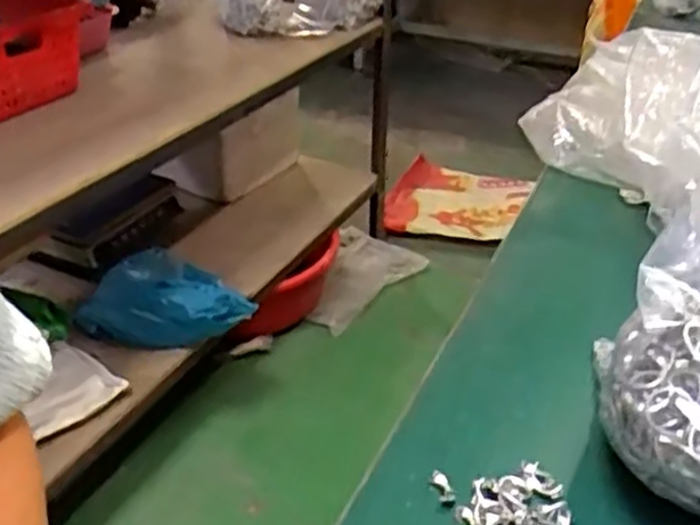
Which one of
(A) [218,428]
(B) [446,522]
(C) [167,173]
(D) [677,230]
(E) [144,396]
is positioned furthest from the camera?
(C) [167,173]

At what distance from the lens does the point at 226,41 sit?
1583 mm

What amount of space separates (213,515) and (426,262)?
2.742 feet

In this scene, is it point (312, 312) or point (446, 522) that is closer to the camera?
point (446, 522)

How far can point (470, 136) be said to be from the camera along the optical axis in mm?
2544

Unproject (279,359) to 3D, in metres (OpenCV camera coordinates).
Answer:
(-0.144, 0.197, 1.595)

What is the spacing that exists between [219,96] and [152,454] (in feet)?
2.080

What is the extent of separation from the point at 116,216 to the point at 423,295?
2.360 ft

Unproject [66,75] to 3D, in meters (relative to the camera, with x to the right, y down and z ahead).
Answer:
(-0.458, -0.302, 1.228)

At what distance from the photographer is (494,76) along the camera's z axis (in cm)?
269.2

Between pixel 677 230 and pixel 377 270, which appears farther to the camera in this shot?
pixel 377 270

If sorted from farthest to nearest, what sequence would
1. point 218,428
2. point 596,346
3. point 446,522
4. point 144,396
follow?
point 218,428, point 144,396, point 596,346, point 446,522

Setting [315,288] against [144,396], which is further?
[315,288]

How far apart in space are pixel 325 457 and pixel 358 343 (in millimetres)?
314

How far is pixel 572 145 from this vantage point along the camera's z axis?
0.698m

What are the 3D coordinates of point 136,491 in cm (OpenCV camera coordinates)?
(-35.8, 38.2, 130.6)

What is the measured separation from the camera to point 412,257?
1888mm

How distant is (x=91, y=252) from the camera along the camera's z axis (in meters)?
1.430

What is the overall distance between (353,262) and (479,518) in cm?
149.1

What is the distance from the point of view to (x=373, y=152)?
2513mm

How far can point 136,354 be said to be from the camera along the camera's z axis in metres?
1.294

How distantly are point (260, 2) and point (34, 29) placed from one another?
55.8cm

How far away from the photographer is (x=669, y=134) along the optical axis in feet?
2.029
